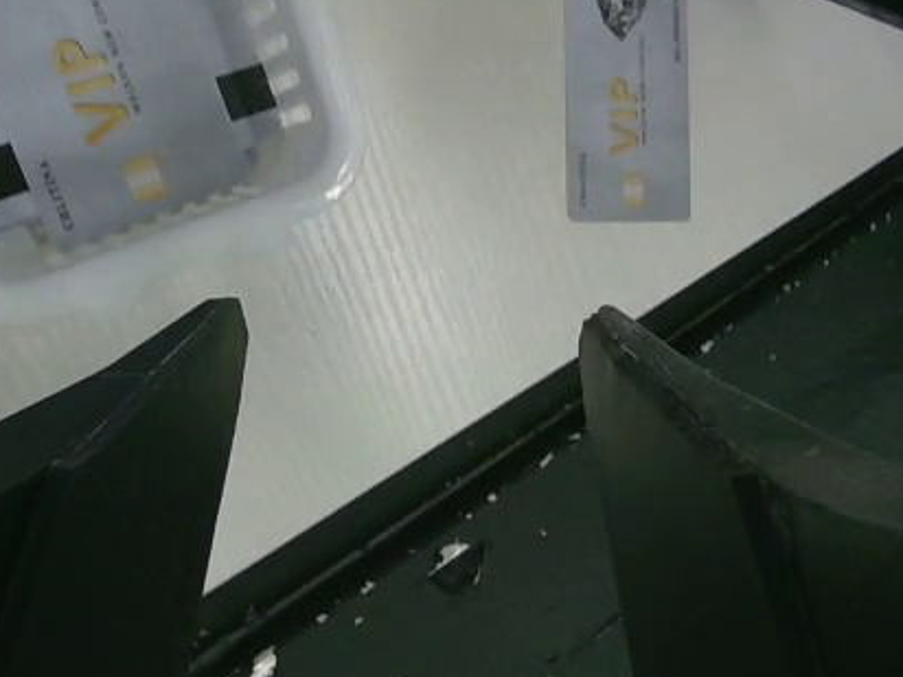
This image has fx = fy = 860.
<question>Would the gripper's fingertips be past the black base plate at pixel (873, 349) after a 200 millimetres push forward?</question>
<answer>Yes.</answer>
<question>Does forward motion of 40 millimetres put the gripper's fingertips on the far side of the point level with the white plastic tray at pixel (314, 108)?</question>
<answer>No.</answer>
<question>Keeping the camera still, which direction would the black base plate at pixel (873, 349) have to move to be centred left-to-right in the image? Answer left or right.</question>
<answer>Left.</answer>
